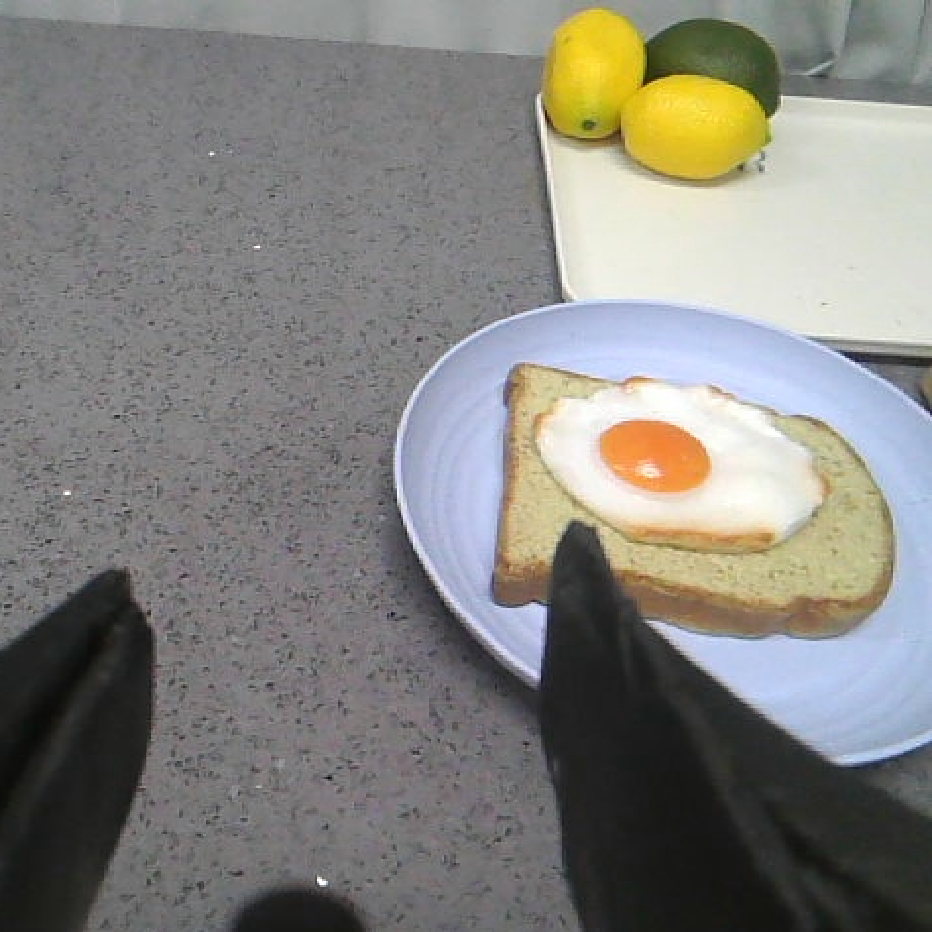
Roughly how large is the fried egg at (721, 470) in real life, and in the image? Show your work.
Actual size: about 10.5 cm
Endpoints: (536, 443), (824, 485)
Apparent size = sqrt((824 - 536)^2 + (485 - 443)^2) = 291 px
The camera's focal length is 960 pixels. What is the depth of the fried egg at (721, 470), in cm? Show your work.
Depth = focal length * actual size / apparent size = 960 * 10.5 / 291 = 34.6 cm
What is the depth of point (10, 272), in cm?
48.7
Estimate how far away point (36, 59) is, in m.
0.667
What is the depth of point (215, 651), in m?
0.331
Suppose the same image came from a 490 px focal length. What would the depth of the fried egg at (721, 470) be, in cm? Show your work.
Depth = focal length * actual size / apparent size = 490 * 10.5 / 291 = 17.7 cm
